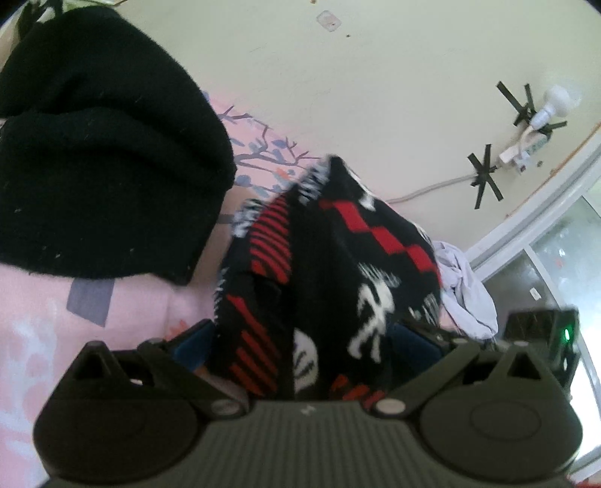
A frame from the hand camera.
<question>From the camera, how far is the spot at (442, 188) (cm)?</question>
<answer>Approximately 60.9 cm</answer>
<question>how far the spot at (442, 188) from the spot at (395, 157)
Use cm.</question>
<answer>Approximately 17.0 cm</answer>
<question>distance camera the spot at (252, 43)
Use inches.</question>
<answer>Approximately 13.1 in</answer>
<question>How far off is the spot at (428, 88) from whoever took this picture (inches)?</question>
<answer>Approximately 16.5 in</answer>
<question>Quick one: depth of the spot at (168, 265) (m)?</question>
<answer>Approximately 0.138 m</answer>
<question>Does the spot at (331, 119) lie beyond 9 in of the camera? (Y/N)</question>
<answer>Y</answer>
